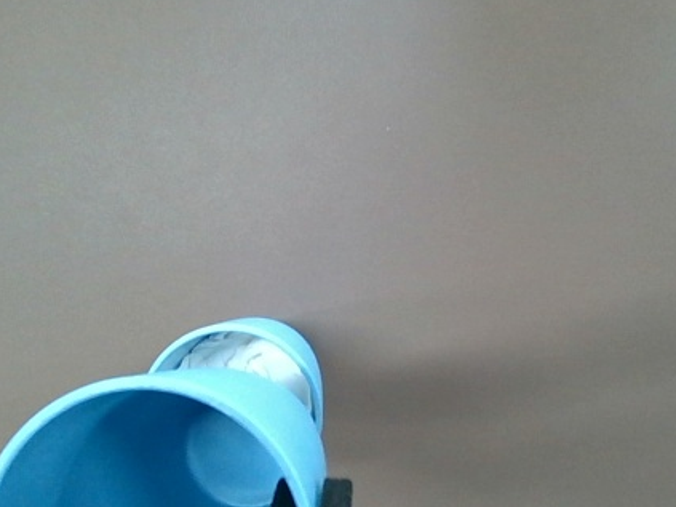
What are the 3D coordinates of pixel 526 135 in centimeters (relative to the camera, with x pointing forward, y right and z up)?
(35.8, 10.9, 6.8)

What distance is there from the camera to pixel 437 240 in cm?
36.1

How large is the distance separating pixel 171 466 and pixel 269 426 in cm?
8.9

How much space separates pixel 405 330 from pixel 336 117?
0.130 meters

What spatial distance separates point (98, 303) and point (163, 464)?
0.601 ft

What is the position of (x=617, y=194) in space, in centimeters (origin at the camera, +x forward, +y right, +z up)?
(35.6, 16.3, 3.4)

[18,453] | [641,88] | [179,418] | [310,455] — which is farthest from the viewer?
[641,88]

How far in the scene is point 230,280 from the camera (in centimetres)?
36.7

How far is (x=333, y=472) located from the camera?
0.367 m

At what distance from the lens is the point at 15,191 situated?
0.371 meters

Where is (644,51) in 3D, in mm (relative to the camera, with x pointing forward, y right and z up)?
(354, 176, 115)

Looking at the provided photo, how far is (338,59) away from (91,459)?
0.261m

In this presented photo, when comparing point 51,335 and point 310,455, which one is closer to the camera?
point 310,455

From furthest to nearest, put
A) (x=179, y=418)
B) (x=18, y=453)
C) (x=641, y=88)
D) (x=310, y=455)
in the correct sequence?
1. (x=641, y=88)
2. (x=179, y=418)
3. (x=310, y=455)
4. (x=18, y=453)

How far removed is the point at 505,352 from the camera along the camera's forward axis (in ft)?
1.184

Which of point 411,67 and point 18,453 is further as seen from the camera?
point 411,67

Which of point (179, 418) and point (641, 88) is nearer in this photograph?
point (179, 418)

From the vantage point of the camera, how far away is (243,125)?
36.4 cm

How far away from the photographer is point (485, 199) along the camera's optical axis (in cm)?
36.0

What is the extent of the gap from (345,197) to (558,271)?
13.2cm

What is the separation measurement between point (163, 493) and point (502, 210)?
0.793 feet

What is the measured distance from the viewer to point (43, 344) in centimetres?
37.2

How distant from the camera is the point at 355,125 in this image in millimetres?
362
